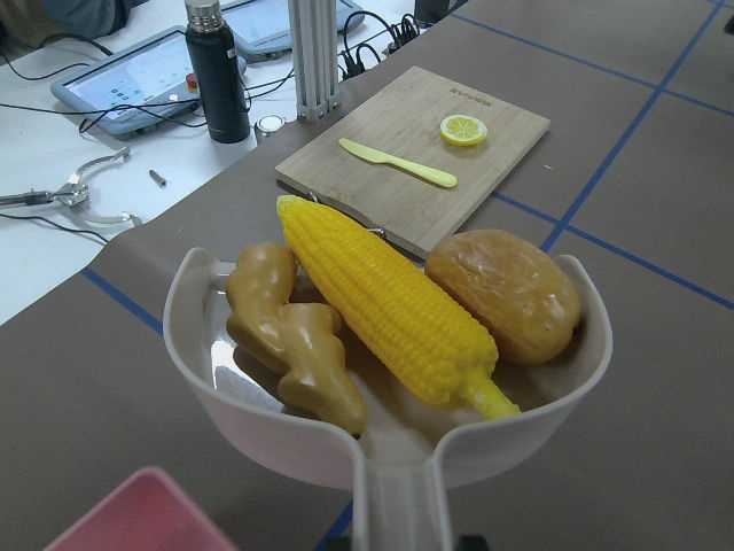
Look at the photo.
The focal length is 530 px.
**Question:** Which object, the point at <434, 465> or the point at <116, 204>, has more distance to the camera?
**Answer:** The point at <116, 204>, I'd say.

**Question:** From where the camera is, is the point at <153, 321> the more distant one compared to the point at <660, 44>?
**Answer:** No

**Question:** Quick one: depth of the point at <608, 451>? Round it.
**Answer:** About 47 centimeters.

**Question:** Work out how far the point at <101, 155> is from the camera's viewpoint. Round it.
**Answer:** It's about 87 centimeters away.

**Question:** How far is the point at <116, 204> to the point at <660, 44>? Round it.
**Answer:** It's about 97 centimeters.

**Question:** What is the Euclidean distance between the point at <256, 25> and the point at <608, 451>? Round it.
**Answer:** Around 102 centimeters, point to point.

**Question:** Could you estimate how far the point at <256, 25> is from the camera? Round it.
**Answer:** 110 centimeters.

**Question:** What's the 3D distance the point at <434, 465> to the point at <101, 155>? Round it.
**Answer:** Just about 88 centimeters.

